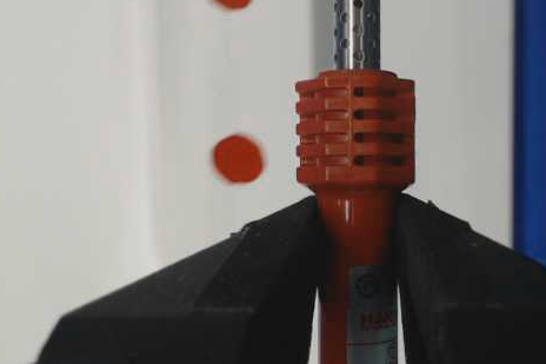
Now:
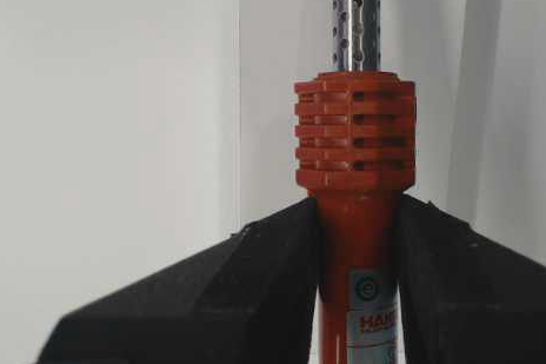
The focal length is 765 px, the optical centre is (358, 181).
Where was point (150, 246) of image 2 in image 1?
[113, 245]
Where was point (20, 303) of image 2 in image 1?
[12, 298]
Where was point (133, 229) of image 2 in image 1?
[100, 231]
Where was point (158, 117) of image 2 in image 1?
[119, 143]
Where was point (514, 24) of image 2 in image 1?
hidden
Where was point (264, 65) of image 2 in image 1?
[194, 101]
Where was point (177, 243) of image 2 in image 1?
[134, 241]
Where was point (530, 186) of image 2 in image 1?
hidden
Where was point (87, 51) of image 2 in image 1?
[68, 98]
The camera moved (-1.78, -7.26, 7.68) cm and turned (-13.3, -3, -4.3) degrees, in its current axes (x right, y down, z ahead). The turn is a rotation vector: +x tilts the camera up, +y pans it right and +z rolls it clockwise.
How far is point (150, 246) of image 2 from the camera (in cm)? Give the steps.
In image 1: (113, 245)
Lens distortion: small
Corrected for the turn = (113, 245) rotated by (13.3, 3, 4.3) degrees = (157, 50)
Shift in y = 50 - 246 = -196 px
Pixels from centre = 50 - 181 = -131 px
Depth = (focal length * move down - pixels from centre * move ahead) / shift = (765 * (-7.26) - (-131) * 7.68) / (-196) = (-5553.9 - (-1006.08)) / (-196) = -4547.82 / (-196) = 23.2 cm
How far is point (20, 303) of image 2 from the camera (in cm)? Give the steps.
In image 1: (12, 298)
Lens distortion: small
Corrected for the turn = (12, 298) rotated by (13.3, 3, 4.3) degrees = (60, 95)
Shift in y = 95 - 303 = -208 px
Pixels from centre = 95 - 181 = -86 px
Depth = (focal length * move down - pixels from centre * move ahead) / shift = (765 * (-7.26) - (-86) * 7.68) / (-208) = (-5553.9 - (-660.48)) / (-208) = -4893.42 / (-208) = 23.5 cm
